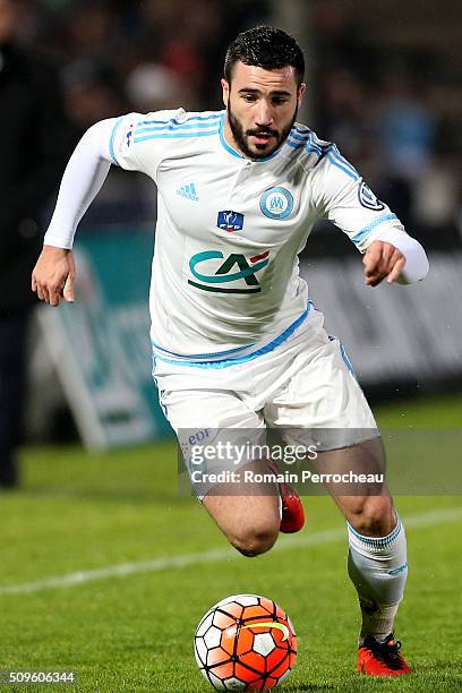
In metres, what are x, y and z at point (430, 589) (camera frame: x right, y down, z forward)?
(0.93, 1.13, 14.21)

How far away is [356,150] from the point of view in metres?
30.6

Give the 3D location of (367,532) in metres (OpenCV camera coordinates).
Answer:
(0.48, 0.65, 10.66)

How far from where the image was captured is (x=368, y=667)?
35.7 ft

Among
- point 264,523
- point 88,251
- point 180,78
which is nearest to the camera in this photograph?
point 264,523

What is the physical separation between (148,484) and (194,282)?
9.03m

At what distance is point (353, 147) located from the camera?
3061 cm

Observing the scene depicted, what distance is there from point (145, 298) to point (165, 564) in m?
8.01

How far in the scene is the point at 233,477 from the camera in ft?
35.0

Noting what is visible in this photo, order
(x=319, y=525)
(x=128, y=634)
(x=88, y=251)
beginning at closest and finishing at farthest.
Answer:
(x=128, y=634) → (x=319, y=525) → (x=88, y=251)

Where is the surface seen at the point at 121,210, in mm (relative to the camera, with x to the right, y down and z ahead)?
(-852, -1064, 23875)

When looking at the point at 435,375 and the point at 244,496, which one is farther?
the point at 435,375

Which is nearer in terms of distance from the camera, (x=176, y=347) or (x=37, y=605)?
(x=176, y=347)

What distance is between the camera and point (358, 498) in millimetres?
10453

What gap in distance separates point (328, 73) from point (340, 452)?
72.6 ft

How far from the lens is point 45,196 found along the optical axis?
63.5 ft

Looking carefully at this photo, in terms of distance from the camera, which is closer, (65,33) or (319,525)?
(319,525)

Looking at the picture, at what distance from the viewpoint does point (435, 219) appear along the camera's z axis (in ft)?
92.6

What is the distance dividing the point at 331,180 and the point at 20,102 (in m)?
8.86

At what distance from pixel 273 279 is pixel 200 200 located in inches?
16.5

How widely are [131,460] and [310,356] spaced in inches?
423

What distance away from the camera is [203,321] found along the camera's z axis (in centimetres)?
1112

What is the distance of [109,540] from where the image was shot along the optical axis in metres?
16.7
